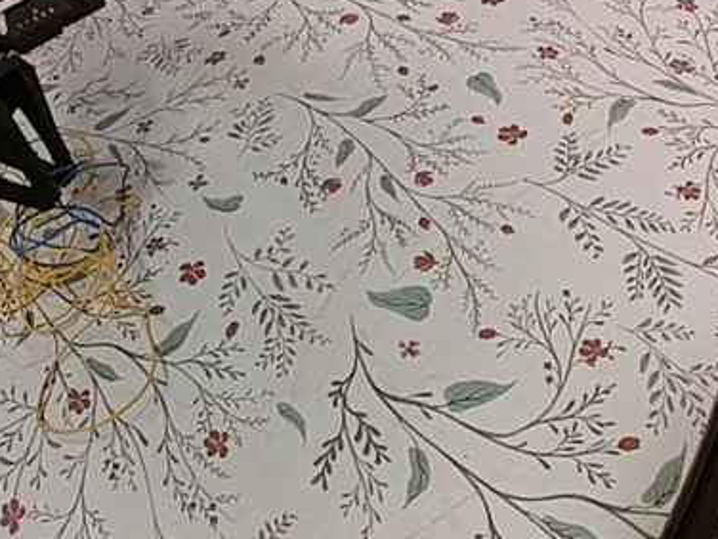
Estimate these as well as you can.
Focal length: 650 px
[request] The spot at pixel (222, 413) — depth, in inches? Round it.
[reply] 12 inches
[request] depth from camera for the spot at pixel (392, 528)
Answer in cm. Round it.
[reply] 26 centimeters
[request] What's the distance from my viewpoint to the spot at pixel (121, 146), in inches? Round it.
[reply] 17 inches
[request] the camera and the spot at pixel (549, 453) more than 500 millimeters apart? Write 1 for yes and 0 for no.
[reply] 0
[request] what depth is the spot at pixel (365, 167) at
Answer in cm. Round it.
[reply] 38 centimeters
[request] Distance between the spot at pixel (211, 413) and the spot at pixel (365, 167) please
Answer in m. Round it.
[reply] 0.17 meters
